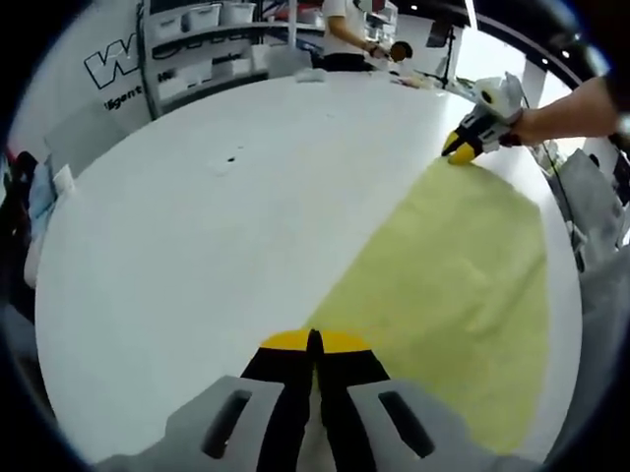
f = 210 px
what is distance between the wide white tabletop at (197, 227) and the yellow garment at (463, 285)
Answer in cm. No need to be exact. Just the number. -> 24
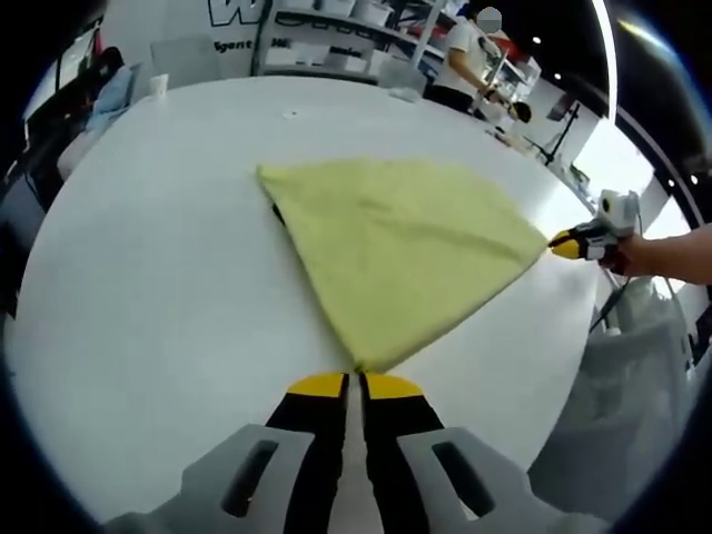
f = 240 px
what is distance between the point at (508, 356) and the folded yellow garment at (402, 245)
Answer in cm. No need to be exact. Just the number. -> 14
